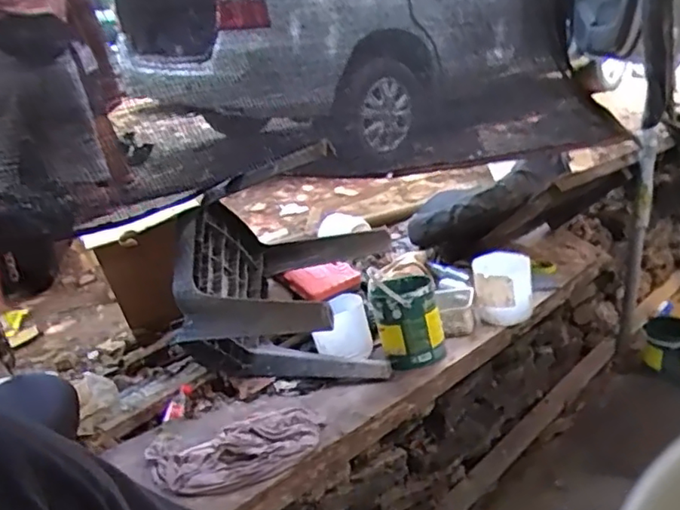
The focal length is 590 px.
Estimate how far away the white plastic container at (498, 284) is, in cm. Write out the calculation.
Opposite edges: (501, 251), (502, 326)
Real size ≈ 21.6 cm
Size in pixels = sqrt((502 - 501)^2 + (326 - 251)^2) = 75 px
Depth = focal length * real size / size in pixels = 590 * 21.6 / 75 = 169.9 cm
